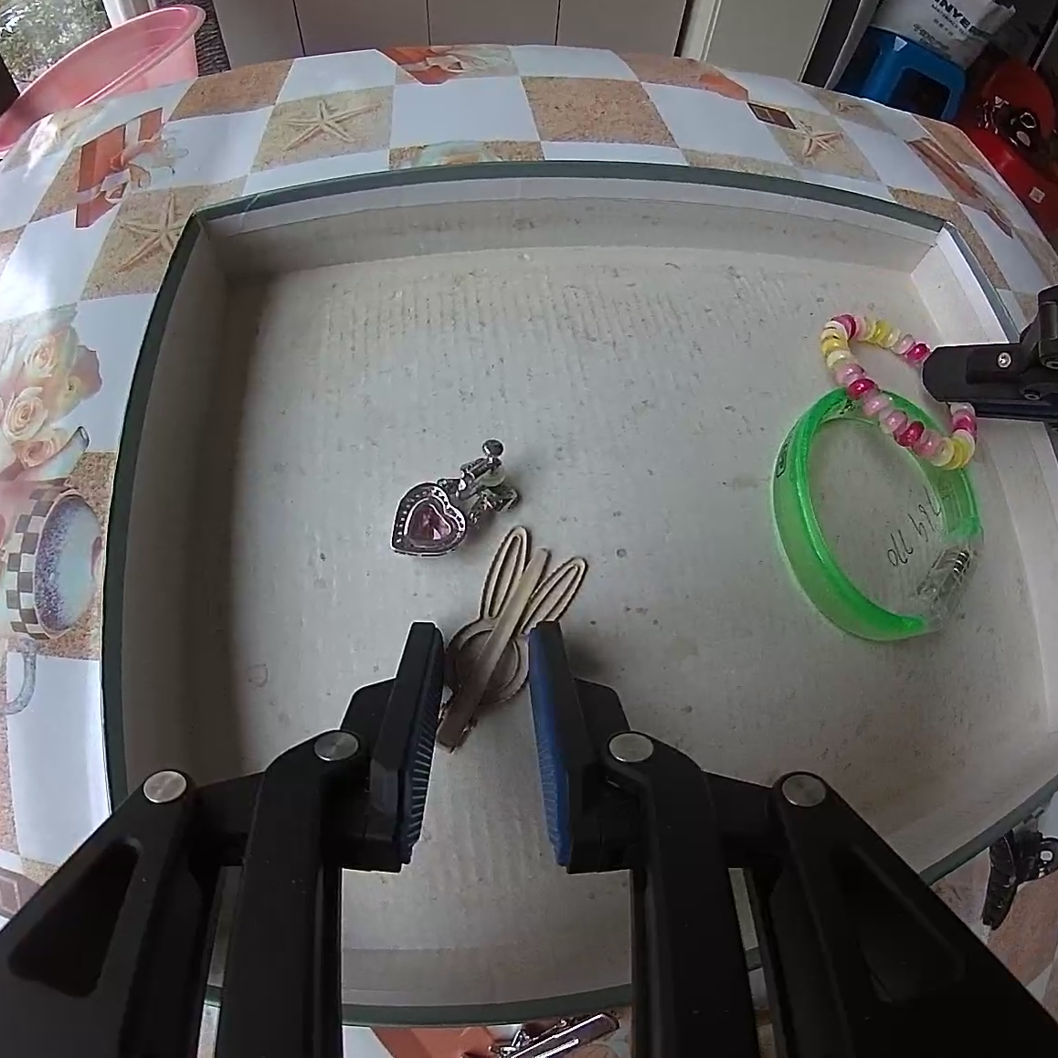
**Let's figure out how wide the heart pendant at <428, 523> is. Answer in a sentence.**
The real-world width of the heart pendant at <428, 523> is close to 1.7 cm.

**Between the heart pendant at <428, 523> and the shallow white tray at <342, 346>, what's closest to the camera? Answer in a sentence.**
Checking the heart pendant at <428, 523> against the shallow white tray at <342, 346>, the one with less depth is the heart pendant.

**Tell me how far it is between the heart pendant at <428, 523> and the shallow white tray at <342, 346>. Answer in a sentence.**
The distance separating the heart pendant at <428, 523> and the shallow white tray at <342, 346> is roughly 6.6 cm.

